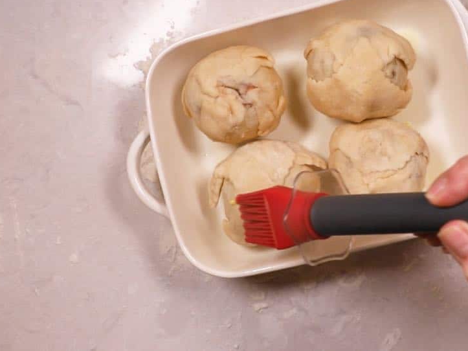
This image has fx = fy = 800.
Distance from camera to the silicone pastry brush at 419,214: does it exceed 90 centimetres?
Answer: No.
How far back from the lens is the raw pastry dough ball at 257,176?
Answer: About 63.5 centimetres.
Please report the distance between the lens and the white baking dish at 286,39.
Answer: About 68.1 centimetres.
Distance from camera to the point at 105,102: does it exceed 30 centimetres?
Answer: Yes.
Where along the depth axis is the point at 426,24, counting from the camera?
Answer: About 68.2 centimetres.
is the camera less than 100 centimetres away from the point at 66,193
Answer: Yes.
